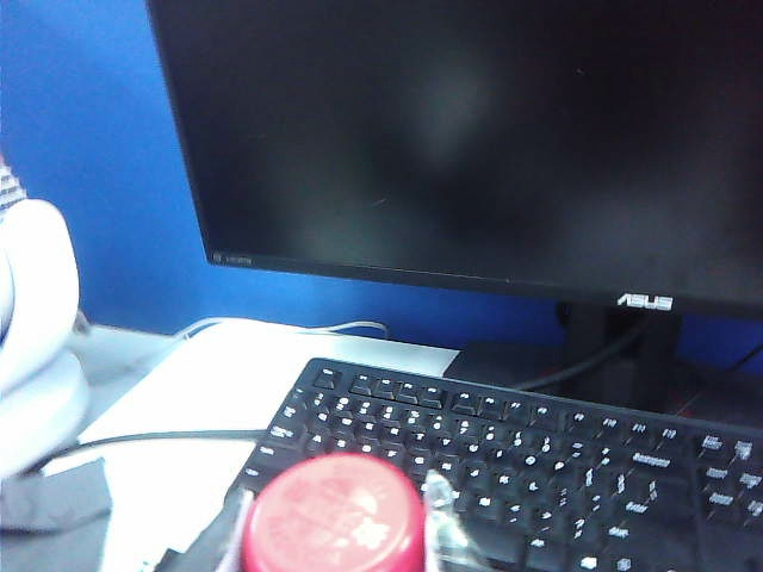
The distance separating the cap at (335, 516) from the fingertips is 0.6 cm.
